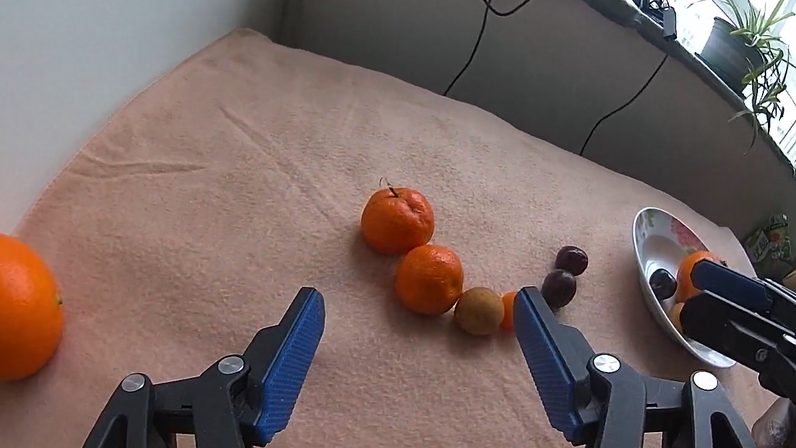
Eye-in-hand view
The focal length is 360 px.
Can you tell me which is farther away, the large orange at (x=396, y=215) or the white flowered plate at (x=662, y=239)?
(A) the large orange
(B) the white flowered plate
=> B
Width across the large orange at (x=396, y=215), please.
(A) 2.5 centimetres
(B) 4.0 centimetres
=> B
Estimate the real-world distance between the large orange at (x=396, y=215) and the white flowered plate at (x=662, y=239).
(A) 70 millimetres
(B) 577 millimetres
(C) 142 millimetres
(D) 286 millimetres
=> D
